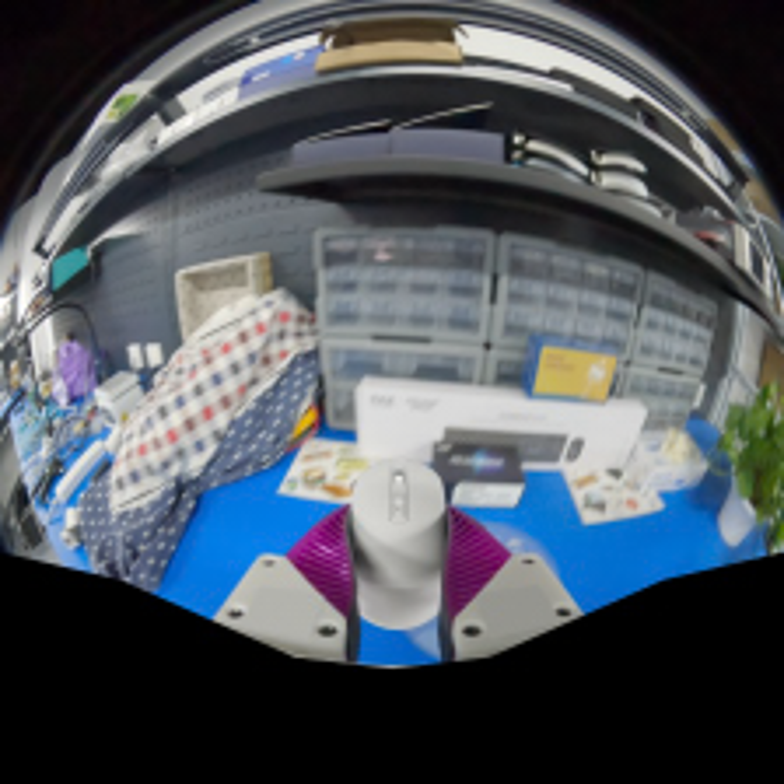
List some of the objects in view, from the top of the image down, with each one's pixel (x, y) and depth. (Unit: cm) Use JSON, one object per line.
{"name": "purple plastic object", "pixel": [467, 145], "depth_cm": 28.1}
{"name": "clear plastic drawer cabinet", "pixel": [404, 281], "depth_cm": 46.1}
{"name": "clear plastic drawer cabinet", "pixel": [547, 288], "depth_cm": 42.0}
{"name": "checkered cloth", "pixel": [243, 351], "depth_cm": 46.4}
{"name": "clear plastic drawer cabinet", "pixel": [344, 362], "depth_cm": 53.6}
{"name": "yellow and blue box", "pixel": [554, 365], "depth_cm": 41.0}
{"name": "white keyboard box", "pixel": [397, 418], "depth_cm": 49.1}
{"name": "sticker sheet", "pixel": [323, 470], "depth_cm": 50.3}
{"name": "small black box", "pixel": [474, 474], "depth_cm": 42.7}
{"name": "sticker sheet", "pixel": [600, 495], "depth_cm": 42.3}
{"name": "purple plastic object", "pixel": [474, 554], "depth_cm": 10.1}
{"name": "purple plastic object", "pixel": [323, 558], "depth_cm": 10.0}

